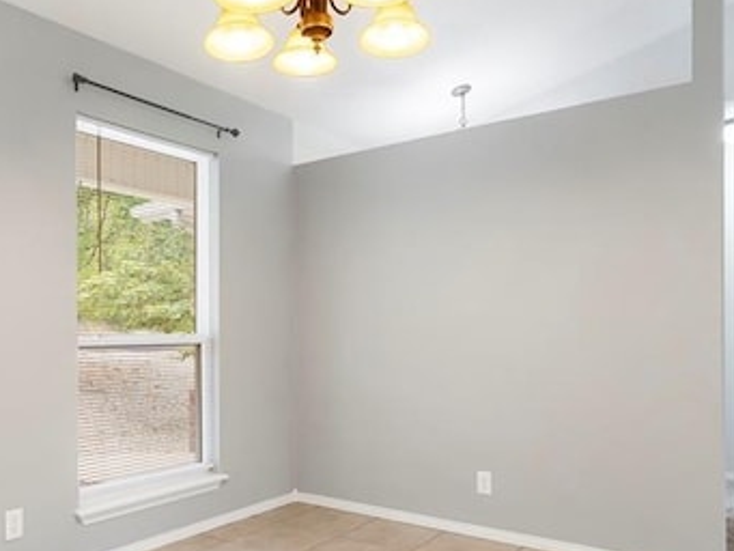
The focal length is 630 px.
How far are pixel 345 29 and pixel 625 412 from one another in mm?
2409

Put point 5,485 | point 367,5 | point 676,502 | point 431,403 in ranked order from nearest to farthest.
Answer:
point 367,5 → point 5,485 → point 676,502 → point 431,403

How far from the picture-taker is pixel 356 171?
4.07m

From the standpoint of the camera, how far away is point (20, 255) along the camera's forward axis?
8.71ft

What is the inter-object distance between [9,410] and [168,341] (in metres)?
1.00

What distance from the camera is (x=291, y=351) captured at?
13.7 feet

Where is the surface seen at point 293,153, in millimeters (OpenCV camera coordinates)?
(-525, -823, 4440)

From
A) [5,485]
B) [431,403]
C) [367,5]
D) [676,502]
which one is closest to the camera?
[367,5]

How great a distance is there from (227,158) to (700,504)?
307cm

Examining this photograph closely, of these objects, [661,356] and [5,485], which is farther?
[661,356]

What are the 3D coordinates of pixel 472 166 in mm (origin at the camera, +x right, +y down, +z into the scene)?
(563, -582, 3659)

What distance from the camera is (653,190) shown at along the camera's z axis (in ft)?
10.4

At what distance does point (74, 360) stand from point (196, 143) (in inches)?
57.3

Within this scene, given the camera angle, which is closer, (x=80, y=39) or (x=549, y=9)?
(x=80, y=39)

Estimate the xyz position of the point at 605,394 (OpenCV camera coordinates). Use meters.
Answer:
(1.16, 0.60, 3.20)

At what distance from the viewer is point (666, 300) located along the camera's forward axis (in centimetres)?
310

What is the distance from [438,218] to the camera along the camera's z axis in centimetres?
376

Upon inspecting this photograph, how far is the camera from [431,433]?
12.0 ft

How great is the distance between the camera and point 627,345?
10.4 feet

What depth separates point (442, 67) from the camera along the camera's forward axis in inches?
163

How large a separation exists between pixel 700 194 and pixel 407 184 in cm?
150

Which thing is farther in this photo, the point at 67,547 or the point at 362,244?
the point at 362,244

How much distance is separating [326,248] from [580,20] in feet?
6.47
